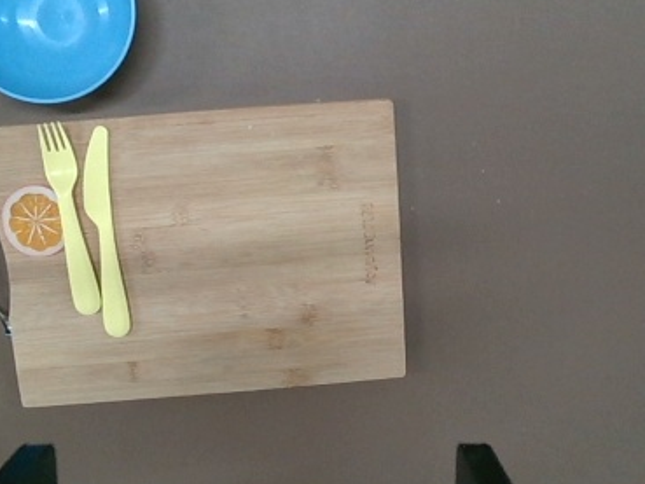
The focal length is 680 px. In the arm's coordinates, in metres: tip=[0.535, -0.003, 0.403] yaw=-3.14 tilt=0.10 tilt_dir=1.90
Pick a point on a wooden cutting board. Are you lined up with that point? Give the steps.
Wooden cutting board: at (257, 214)
Going straight down, the gripper lands at: (272, 191)
Error right in the image ≈ -0.013 m
Error up in the image ≈ -0.018 m
Image right, in the arm's axes = (cos(yaw), sin(yaw)) = (cos(-3.14), sin(-3.14)) = (-1.000, -0.002)
Image up, in the arm's axes = (-sin(yaw), cos(yaw)) = (0.002, -1.000)
Move = error right * image right + error up * image up = -0.013 * (-1.000, -0.002) + (-0.018) * (0.002, -1.000) = (0.013, 0.018) m
Goal = tip + move = (0.535, -0.003) + (0.013, 0.018) = (0.548, 0.015) m
Distance to move = sqrt(0.013^2 + 0.018^2) = 0.022 m
Lined up (within 0.02 m)? 0.022 >= 0.02, so no
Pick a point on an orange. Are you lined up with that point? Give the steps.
Orange: at (28, 217)
Going straight down, the gripper lands at: (272, 191)
Error right in the image ≈ -0.196 m
Error up in the image ≈ -0.016 m
Image right, in the arm's axes = (cos(yaw), sin(yaw)) = (cos(-3.14), sin(-3.14)) = (-1.000, -0.002)
Image up, in the arm's axes = (-sin(yaw), cos(yaw)) = (0.002, -1.000)
Move = error right * image right + error up * image up = -0.196 * (-1.000, -0.002) + (-0.016) * (0.002, -1.000) = (0.196, 0.016) m
Goal = tip + move = (0.535, -0.003) + (0.196, 0.016) = (0.731, 0.013) m
Distance to move = sqrt(0.196^2 + 0.016^2) = 0.197 m
Lined up (within 0.02 m)? 0.197 >= 0.02, so no
